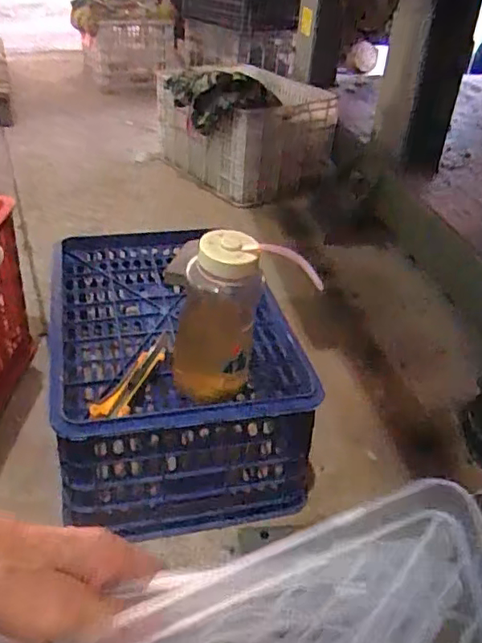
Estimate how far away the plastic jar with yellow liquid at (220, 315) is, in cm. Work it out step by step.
Endpoints: (213, 230), (220, 400)
Physical size ≈ 19.5 cm
Size in the image = √((220 − 213)² + (400 − 230)²) = 170 px
Focal length ≈ 570 px
Distance from the camera = focal length × physical size ÷ size in the image = 570 × 19.5 ÷ 170 = 65.4 cm
